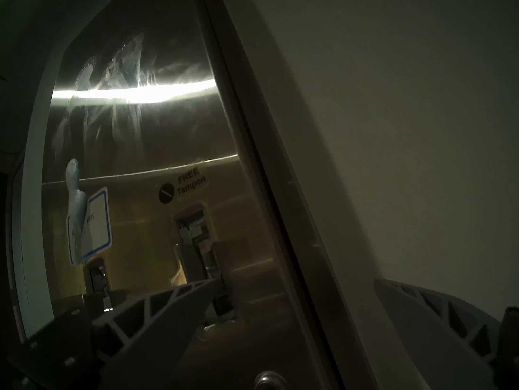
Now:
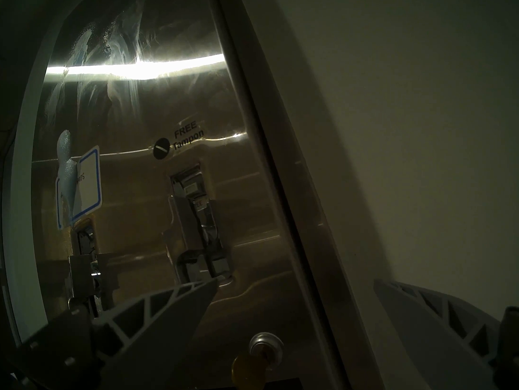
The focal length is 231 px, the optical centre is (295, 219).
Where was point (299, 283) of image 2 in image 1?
[299, 324]
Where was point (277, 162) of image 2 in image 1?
[277, 199]
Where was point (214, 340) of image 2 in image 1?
[221, 376]
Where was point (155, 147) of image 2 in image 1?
[161, 191]
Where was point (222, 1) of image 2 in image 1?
[219, 36]
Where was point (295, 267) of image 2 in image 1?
[295, 308]
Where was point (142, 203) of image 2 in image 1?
[150, 245]
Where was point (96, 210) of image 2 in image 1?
[106, 249]
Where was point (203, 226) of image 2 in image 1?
[207, 268]
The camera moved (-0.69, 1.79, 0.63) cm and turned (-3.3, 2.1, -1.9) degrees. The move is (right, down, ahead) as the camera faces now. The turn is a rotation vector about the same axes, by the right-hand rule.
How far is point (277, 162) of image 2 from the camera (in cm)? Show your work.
Match in image 1: (277, 199)
Lens distortion: small
Without the rotation = (277, 199) rotated by (3.3, -2.1, 1.9) degrees = (269, 185)
Shift in y = 185 - 162 = 23 px
Pixels from centre = 185 - 219 = -34 px
Depth = (focal length * move down - pixels from centre * move ahead) / shift = (231 * 1.79 - (-34) * 0.63) / 23 = (413.49 - (-21.42)) / 23 = 434.91 / 23 = 18.9 cm
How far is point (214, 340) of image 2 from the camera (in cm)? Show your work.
Match in image 1: (221, 376)
Lens distortion: too large to triangulate
Estimated depth: about 14.1 cm
